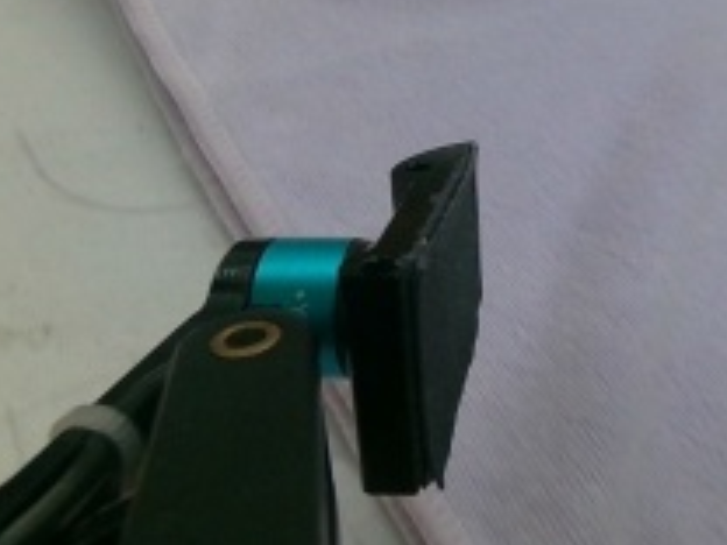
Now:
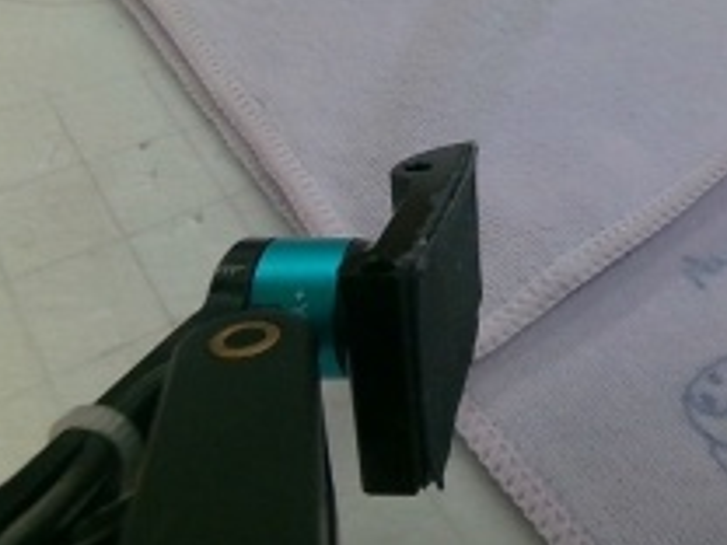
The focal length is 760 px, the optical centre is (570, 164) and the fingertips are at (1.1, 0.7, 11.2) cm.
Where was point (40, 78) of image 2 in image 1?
[123, 333]
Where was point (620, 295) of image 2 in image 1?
out of view
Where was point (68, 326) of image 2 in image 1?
out of view
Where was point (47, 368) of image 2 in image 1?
out of view
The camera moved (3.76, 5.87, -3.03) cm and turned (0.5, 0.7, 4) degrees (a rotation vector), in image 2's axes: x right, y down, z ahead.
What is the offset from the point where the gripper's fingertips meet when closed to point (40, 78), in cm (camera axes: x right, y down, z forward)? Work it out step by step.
Match in image 1: (123, 333)
Lens distortion: small
With the camera's turn undone = (123, 333) rotated by (-0.5, -0.7, -4) degrees = (123, 373)
Shift in y = 373 - 78 = 295 px
Pixels from centre = 373 - 164 = 209 px
Depth = (focal length · move down - pixels from centre · move ahead) / shift = (760 · 5.87 - 209 · (-3.03)) / 295 = (4461.2 - (-633.27)) / 295 = 5094.47 / 295 = 17.3 cm
Right of the camera = (x - centre x) · depth / focal length = (40 - 570) · 17.3 / 760 = -12.1 cm
Down from the camera = (y - centre y) · depth / focal length = (78 - 164) · 17.3 / 760 = -2.0 cm
From the fingertips = (right, down, depth) - fingertips = (-12.1, -2.0, 17.3) - (1.1, 0.7, 11.2) = (-13.2, -2.7, 6.1) cm
Between the fingers? no
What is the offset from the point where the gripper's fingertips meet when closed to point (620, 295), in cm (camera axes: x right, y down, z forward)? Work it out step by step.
Match in image 1: out of view, so can't triangulate
Estimated depth ≈ 15.6 cm
Right of the camera = (x - centre x) · depth / focal length = (620 - 570) · 15.6 / 760 = 1.0 cm
Down from the camera = (y - centre y) · depth / focal length = (295 - 164) · 15.6 / 760 = 2.7 cm
From the fingertips = (right, down, depth) - fingertips = (1.0, 2.7, 15.6) - (1.1, 0.7, 11.2) = (-0.1, 2.0, 4.4) cm
Between the fingers? no
